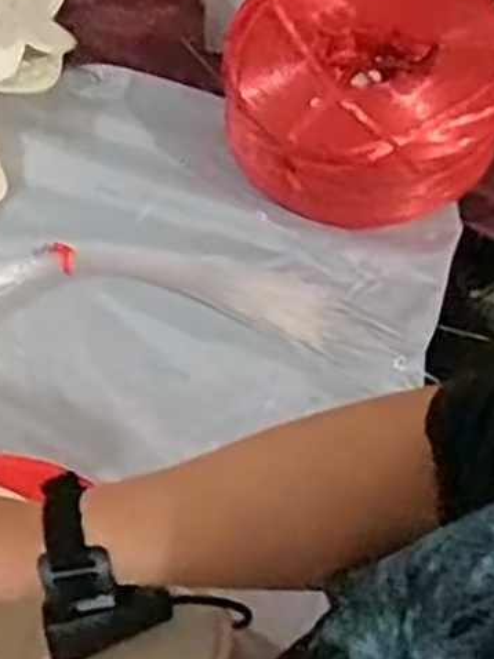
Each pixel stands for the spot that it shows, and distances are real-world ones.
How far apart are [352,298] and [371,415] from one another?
0.472 meters

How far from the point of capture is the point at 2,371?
0.924 metres

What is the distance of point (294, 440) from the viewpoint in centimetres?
48.2

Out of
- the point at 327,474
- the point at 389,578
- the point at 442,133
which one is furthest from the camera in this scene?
the point at 442,133

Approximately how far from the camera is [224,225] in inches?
38.86

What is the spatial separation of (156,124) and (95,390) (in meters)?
0.325

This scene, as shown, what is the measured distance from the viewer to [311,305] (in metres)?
0.933

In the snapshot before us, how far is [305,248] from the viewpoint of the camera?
980 mm

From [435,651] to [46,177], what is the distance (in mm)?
793

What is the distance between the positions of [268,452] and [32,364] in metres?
0.494

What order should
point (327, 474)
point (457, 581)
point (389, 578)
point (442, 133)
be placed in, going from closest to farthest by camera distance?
point (457, 581), point (389, 578), point (327, 474), point (442, 133)

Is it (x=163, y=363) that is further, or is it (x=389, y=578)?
(x=163, y=363)

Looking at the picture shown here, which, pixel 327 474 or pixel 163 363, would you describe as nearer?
pixel 327 474

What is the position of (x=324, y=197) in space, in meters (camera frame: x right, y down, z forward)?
(0.075, -0.129, 0.952)

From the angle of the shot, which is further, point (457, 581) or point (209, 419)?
point (209, 419)

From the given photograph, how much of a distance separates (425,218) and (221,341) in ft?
0.819

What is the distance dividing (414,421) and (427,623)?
5.75 inches

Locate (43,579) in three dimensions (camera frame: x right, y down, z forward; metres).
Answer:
(-0.103, 0.126, 0.499)

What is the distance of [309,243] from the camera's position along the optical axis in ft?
3.230

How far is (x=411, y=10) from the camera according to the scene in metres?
0.945

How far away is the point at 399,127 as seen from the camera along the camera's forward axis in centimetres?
89.8

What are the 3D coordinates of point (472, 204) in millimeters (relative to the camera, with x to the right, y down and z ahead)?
(235, -132, 1032)

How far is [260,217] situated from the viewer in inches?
39.04
